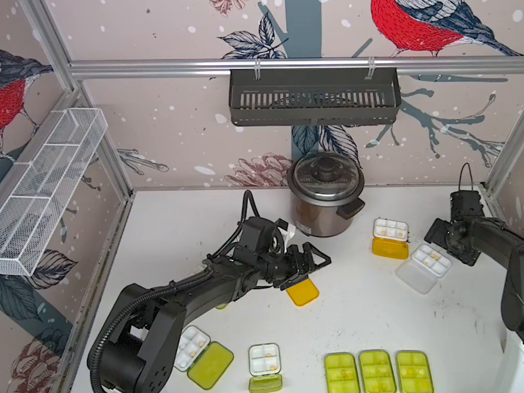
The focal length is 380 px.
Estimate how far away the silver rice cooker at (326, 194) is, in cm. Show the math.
Physical span ≈ 24.9 cm
Edge pixels: (326, 151), (326, 237)
Span in the image = 237 - 151 = 86 px
Distance = focal length * physical span / span in the image = 380 * 24.9 / 86 = 110.0 cm
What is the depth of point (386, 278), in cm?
102.7
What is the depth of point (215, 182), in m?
1.267
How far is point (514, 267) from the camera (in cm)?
58.0
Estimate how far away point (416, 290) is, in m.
0.998
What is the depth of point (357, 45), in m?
0.947
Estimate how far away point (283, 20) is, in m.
0.897
